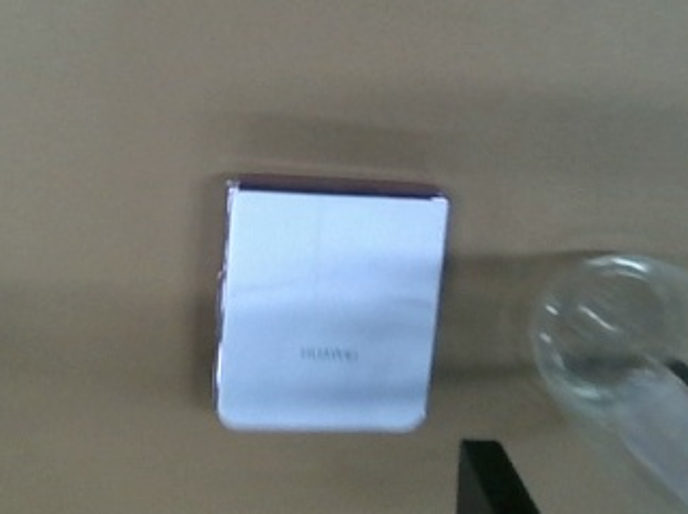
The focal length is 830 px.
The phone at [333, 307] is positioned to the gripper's right.
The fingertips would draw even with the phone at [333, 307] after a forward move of 119 millimeters.
